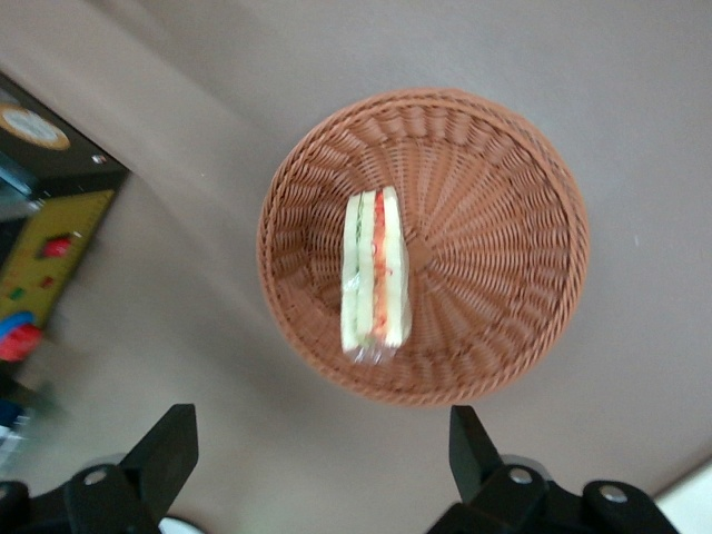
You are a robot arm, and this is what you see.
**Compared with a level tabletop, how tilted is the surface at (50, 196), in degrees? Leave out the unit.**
89

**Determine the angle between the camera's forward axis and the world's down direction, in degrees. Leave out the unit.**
17

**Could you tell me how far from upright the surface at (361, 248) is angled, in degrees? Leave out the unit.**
43

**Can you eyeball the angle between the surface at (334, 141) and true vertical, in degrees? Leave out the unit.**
31

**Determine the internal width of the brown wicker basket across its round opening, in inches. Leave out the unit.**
10.7

